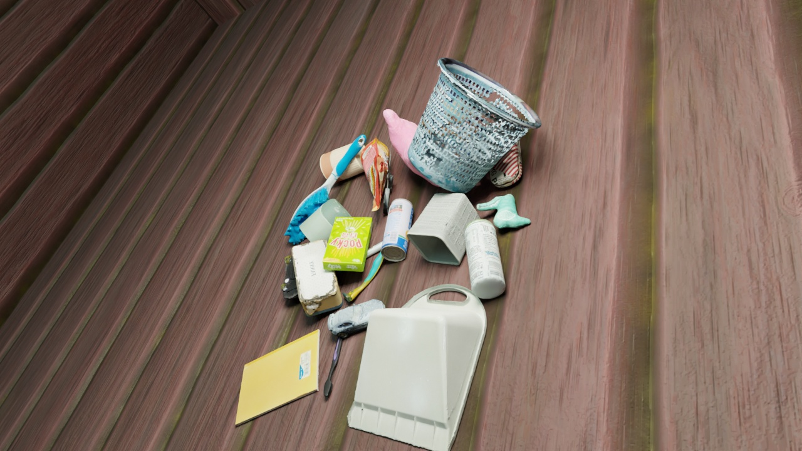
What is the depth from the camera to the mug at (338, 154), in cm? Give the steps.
Edge pixels: (320, 170), (359, 155)
Actual size parallel to the image plane ≈ 11.0 cm
Apparent size = √((359 − 320)² + (170 − 155)²) = 42 px
Focal length ≈ 570 px
Depth = focal length × actual size / apparent size = 570 × 11.0 / 42 = 149.3 cm
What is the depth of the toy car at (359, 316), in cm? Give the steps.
Edge pixels: (328, 329), (384, 306)
Actual size parallel to the image plane ≈ 12.0 cm
Apparent size = √((384 − 328)² + (329 − 306)²) = 61 px
Depth = focal length × actual size / apparent size = 570 × 12.0 / 61 = 112.1 cm
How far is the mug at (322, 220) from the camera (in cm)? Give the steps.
Edge pixels: (307, 239), (342, 206)
Actual size parallel to the image plane ≈ 11.6 cm
Apparent size = √((342 − 307)² + (239 − 206)²) = 48 px
Depth = focal length × actual size / apparent size = 570 × 11.6 / 48 = 137.8 cm
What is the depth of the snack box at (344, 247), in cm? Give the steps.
Edge pixels: (348, 216), (348, 271)
Actual size parallel to the image plane ≈ 11.9 cm
Apparent size = 271 − 216 = 55 px
Depth = focal length × actual size / apparent size = 570 × 11.9 / 55 = 123.3 cm
